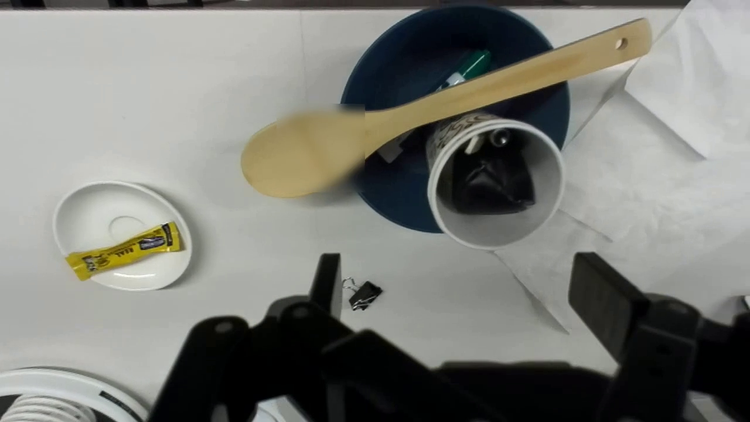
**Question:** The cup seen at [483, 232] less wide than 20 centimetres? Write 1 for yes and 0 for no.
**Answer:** 1

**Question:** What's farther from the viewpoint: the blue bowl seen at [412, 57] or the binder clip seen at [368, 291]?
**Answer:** The binder clip.

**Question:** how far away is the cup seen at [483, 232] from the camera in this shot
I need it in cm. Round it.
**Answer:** Approx. 31 centimetres.

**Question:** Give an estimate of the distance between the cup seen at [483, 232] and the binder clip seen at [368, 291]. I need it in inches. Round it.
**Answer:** Approx. 8 inches.

